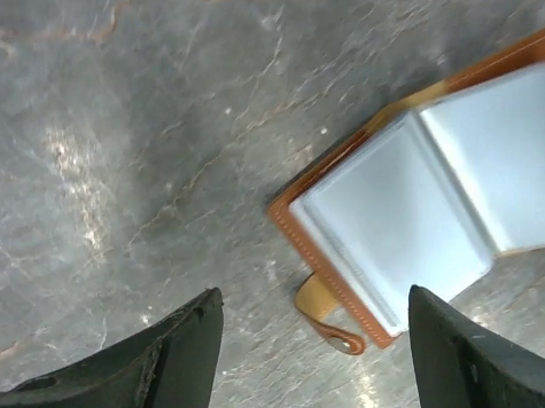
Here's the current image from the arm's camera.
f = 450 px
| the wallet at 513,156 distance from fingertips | 11.0cm |
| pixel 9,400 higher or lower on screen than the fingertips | lower |
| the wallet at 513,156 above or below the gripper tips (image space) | above |
